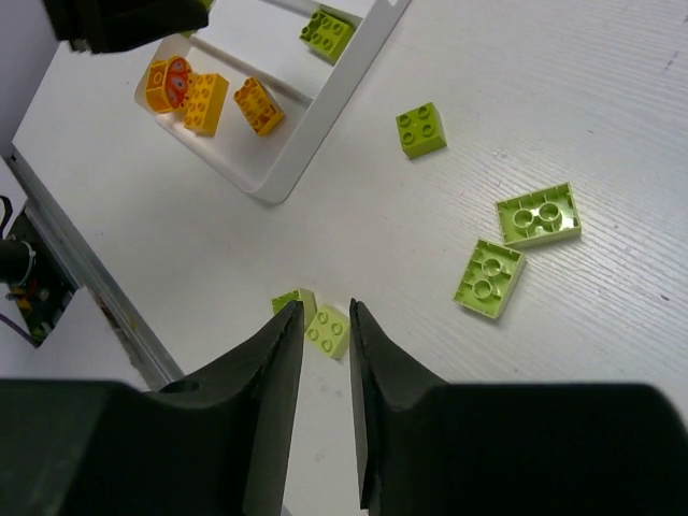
* **range to the tray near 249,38 from gripper tips:** 43.3cm
* **the small lime brick near 328,330 depth value:** 33.8cm
